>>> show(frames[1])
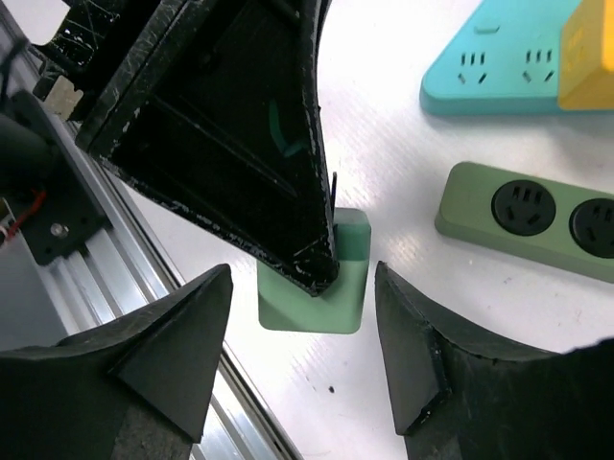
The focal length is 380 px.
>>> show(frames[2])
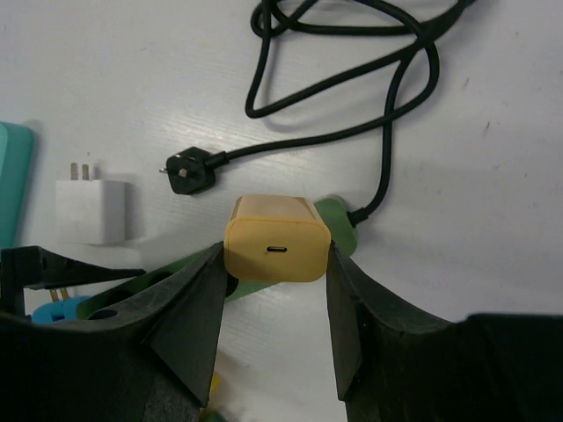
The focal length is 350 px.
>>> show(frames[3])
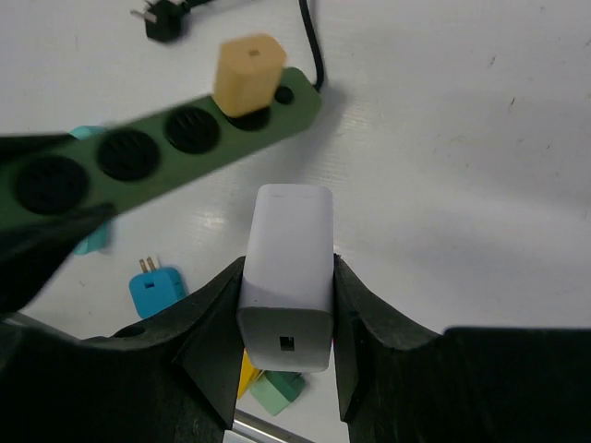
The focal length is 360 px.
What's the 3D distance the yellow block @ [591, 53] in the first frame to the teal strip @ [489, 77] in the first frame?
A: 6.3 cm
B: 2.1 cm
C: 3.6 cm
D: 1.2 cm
A
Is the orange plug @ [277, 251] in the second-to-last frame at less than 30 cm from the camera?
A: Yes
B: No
A
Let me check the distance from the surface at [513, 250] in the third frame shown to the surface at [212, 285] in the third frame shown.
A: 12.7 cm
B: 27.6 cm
B
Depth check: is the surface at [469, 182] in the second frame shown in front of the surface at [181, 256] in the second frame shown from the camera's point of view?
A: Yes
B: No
A
